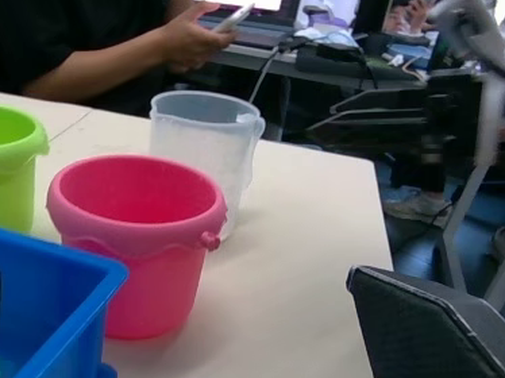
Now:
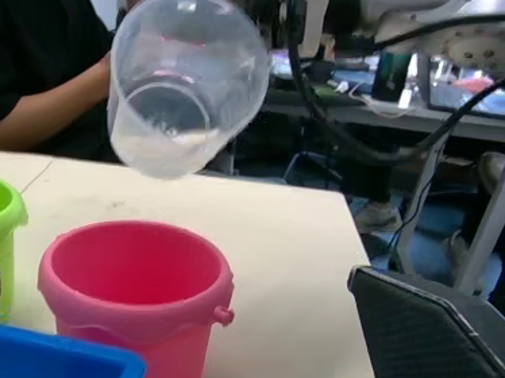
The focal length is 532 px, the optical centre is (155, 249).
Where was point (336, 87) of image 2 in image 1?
[390, 60]
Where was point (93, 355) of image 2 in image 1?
[84, 261]
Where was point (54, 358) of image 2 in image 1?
[49, 262]
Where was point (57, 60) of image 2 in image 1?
[106, 15]
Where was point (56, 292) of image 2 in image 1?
[59, 207]
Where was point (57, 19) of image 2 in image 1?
out of view
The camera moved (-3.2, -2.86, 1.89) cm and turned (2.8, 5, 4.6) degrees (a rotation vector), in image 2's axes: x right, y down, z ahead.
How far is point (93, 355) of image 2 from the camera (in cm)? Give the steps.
In image 1: (84, 261)
Lens distortion: small
With the camera's turn undone = (84, 261) rotated by (-2.8, -5, -4.6) degrees = (38, 295)
Shift in y = 295 - 355 = -60 px
Pixels from centre = 295 - 249 = 46 px
Depth = (focal length · move down - pixels from centre · move ahead) / shift = (532 · (-2.86) - 46 · 1.89) / (-60) = (-1521.52 - 86.94) / (-60) = -1608.46 / (-60) = 26.8 cm
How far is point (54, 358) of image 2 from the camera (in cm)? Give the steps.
In image 1: (49, 262)
Lens distortion: small
With the camera's turn undone = (49, 262) rotated by (-2.8, -5, -4.6) degrees = (2, 299)
Shift in y = 299 - 358 = -59 px
Pixels from centre = 299 - 249 = 50 px
Depth = (focal length · move down - pixels from centre · move ahead) / shift = (532 · (-2.86) - 50 · 1.89) / (-59) = (-1521.52 - 94.5) / (-59) = -1616.02 / (-59) = 27.4 cm
